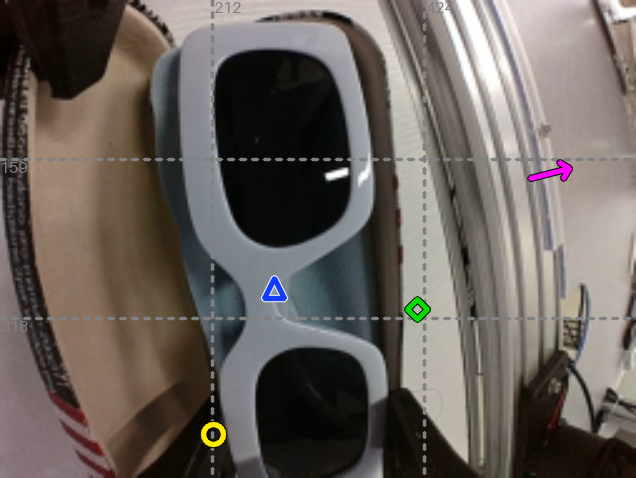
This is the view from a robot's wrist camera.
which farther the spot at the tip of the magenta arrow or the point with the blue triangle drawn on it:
The spot at the tip of the magenta arrow
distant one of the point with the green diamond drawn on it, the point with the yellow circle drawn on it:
The point with the green diamond drawn on it
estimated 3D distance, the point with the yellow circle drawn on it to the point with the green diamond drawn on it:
0.116 m
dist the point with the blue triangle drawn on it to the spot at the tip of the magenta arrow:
0.266 m
